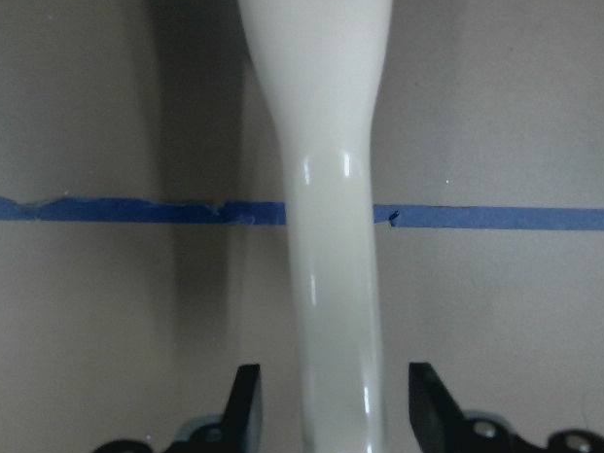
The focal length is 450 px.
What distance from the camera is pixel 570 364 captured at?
0.221 meters

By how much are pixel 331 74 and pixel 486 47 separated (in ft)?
0.274

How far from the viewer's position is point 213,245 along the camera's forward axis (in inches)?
7.19

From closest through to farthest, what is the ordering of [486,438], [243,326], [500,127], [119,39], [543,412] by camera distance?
[486,438] < [119,39] < [500,127] < [243,326] < [543,412]

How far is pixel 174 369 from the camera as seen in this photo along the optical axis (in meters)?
0.204

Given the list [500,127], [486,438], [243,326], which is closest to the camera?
[486,438]

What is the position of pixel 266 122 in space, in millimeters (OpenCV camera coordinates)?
(-13, -38, 166)

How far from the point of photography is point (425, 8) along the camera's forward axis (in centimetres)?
15.6

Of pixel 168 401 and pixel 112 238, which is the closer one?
pixel 112 238

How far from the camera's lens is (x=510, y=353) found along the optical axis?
0.216 metres

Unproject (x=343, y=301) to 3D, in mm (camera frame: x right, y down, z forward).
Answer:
(11, 19, 116)

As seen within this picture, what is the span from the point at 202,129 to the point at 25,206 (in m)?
0.074

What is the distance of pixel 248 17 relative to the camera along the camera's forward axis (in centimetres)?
11.1

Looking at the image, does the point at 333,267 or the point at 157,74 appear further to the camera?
the point at 157,74

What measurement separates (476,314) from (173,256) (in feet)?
0.446

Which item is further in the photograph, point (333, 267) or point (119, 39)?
point (119, 39)

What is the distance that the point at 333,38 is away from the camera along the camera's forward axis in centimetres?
10.8

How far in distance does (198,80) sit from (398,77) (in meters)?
0.071

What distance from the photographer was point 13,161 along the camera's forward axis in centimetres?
16.3

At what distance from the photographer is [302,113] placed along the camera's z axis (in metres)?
0.114

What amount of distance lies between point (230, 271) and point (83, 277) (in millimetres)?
60

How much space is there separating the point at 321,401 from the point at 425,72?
11.9 cm

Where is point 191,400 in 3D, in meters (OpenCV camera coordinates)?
(-0.052, 0.081, 0.211)
